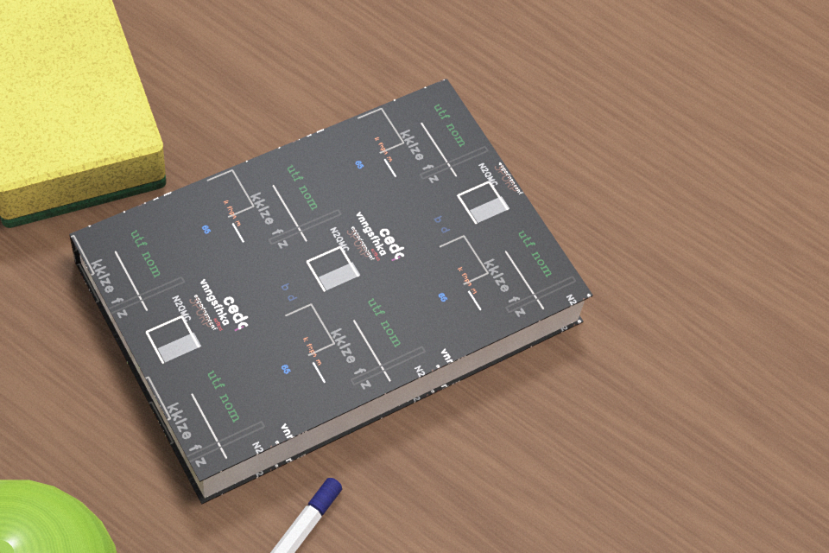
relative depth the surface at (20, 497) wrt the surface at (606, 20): -205 millimetres.
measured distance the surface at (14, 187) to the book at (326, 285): 133 millimetres.
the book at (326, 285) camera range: 667 millimetres.
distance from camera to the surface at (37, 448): 649 millimetres.
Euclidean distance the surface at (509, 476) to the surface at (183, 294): 149 millimetres.
